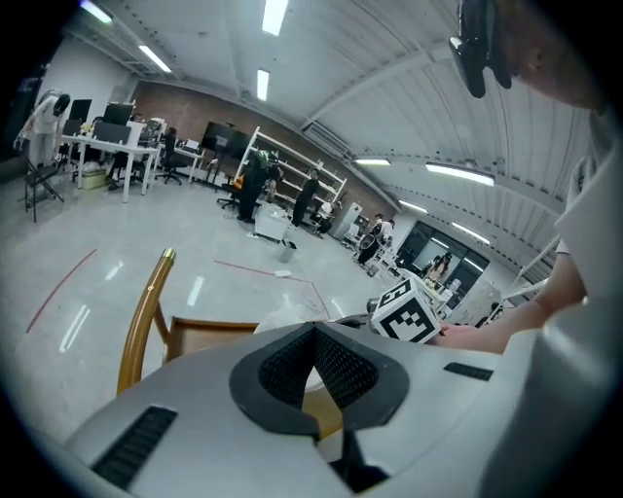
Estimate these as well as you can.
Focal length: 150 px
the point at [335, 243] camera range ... 4.72 m.
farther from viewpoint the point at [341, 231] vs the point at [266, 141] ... The point at [341, 231].
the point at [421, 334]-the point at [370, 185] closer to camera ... The point at [421, 334].
